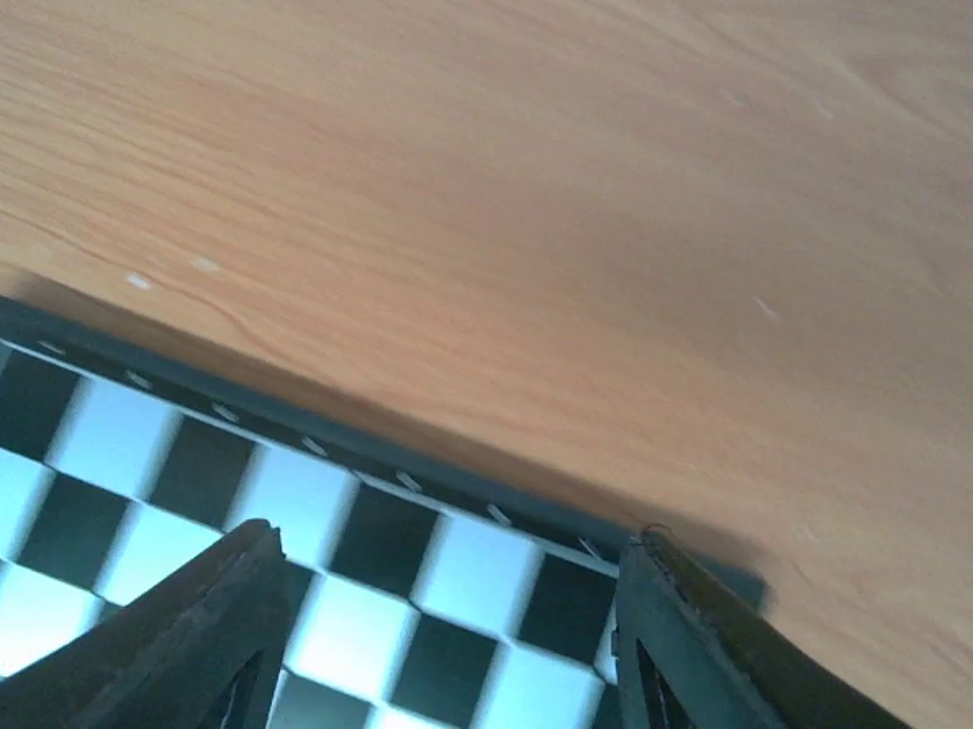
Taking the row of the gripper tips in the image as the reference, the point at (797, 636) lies below it.
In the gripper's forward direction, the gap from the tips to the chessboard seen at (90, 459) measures 10 centimetres.
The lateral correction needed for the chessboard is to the left.
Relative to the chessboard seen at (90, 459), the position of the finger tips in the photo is lower.
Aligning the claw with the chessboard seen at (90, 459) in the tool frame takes 12 centimetres left and 6 centimetres down.
